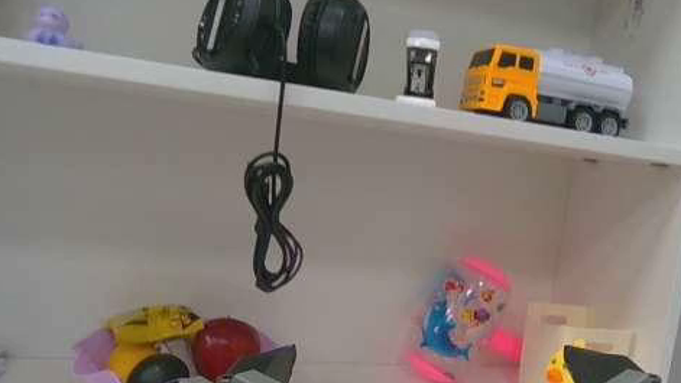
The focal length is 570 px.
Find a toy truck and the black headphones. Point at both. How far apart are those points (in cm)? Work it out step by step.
Toy truck: pixel (557, 85), depth ~ 64.2 cm
Black headphones: pixel (245, 23), depth ~ 49.2 cm
Difference in the image plane ~ 31.4 cm
Depth difference = 64.2 - 49.2 = 15.0 cm
Total distance = sqrt(difference in the image plane**2 + depth difference**2) = sqrt(31.4**2 + 15.0**2) = 34.8 cm
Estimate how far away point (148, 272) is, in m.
0.705
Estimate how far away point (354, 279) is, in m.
0.785
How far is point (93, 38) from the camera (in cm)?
65.2
